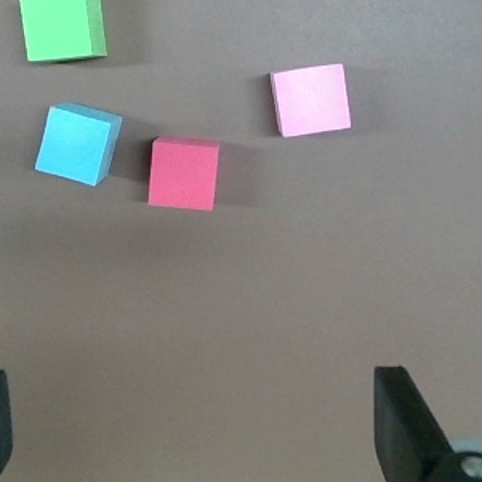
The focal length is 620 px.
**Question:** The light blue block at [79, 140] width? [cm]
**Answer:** 6.4 centimeters

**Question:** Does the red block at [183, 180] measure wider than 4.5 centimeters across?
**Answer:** Yes

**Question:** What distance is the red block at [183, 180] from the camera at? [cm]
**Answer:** 57.1 centimeters

